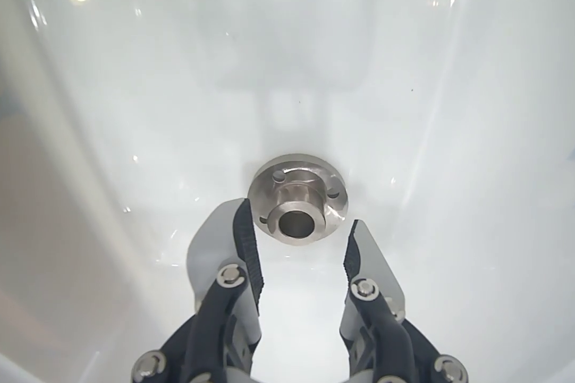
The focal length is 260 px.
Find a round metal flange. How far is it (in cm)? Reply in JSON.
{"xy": [297, 194], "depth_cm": 12.4}
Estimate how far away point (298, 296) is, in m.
0.206
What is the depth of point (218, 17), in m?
0.094
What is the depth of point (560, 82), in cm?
10.3
